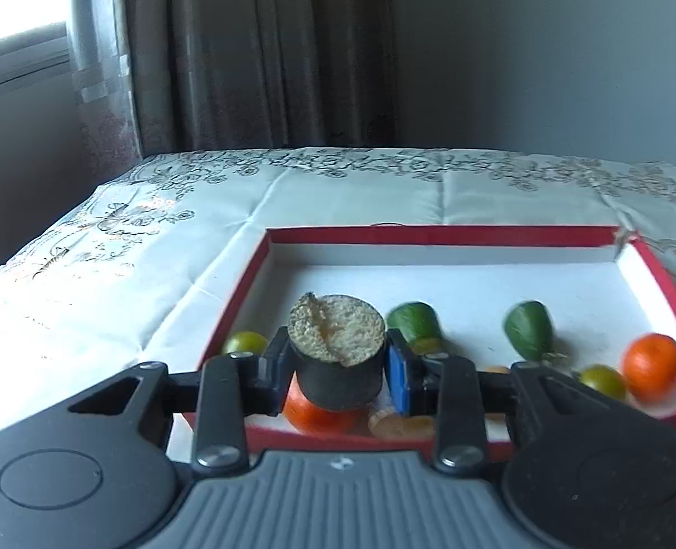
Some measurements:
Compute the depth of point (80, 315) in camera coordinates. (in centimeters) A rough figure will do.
Depth: 31 centimeters.
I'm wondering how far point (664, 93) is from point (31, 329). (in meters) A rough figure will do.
Best guess: 1.33 meters.
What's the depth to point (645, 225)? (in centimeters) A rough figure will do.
I'd say 37 centimeters.
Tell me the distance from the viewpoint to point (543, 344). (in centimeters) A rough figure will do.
Somewhere near 24 centimeters.
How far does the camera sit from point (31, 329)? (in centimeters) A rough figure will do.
Approximately 30 centimeters.
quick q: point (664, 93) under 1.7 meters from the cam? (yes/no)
Yes.
